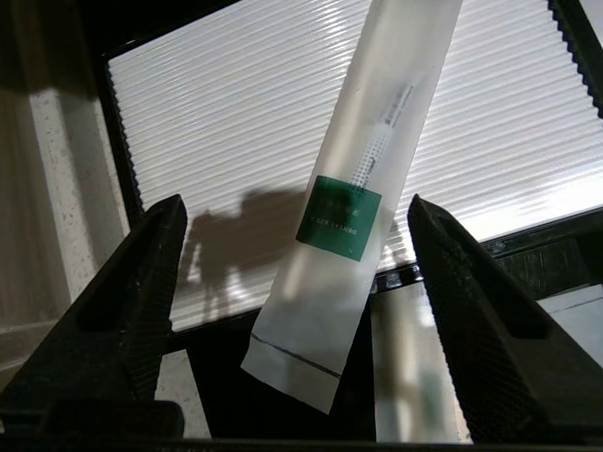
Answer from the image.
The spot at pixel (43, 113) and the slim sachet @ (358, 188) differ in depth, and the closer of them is the slim sachet @ (358, 188).
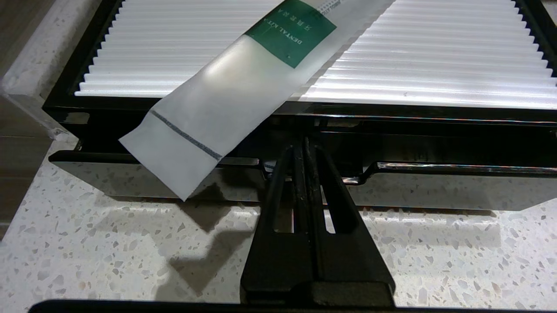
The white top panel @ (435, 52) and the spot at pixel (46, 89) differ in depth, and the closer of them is the white top panel @ (435, 52).
